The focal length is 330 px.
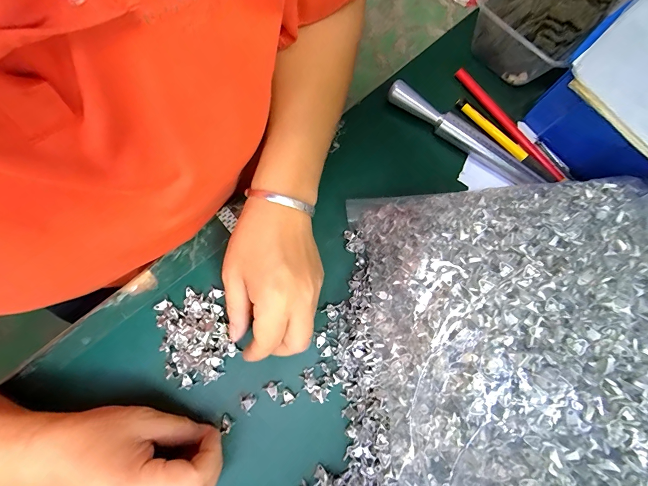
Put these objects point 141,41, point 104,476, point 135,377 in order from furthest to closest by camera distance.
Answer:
point 135,377
point 104,476
point 141,41

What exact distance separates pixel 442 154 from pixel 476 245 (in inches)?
5.59

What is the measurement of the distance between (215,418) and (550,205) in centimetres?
31.7

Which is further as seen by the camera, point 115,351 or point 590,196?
point 115,351

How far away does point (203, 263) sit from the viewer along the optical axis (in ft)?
0.99

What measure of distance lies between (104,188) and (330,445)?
0.831ft

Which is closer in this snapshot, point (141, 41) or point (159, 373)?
point (141, 41)

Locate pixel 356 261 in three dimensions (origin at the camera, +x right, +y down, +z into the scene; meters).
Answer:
(0.030, 0.017, 0.310)

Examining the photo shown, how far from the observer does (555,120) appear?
334 mm

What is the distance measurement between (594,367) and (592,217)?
4.52 inches

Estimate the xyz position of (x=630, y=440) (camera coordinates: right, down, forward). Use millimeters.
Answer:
(162, 105, 176)

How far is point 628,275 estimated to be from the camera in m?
0.23

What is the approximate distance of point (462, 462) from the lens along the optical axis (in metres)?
0.23

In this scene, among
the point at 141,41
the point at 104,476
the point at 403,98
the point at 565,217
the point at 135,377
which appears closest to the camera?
the point at 141,41

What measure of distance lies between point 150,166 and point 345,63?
176 mm

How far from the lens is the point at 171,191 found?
0.713ft

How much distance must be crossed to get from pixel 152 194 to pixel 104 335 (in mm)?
155

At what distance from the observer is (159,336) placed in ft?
0.93

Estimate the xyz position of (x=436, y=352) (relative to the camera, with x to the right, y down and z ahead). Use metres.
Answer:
(0.080, 0.077, 0.235)

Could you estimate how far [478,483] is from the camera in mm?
221

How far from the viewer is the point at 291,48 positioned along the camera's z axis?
0.25m

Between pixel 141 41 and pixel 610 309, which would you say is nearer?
pixel 141 41

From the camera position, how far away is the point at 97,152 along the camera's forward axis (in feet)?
0.56
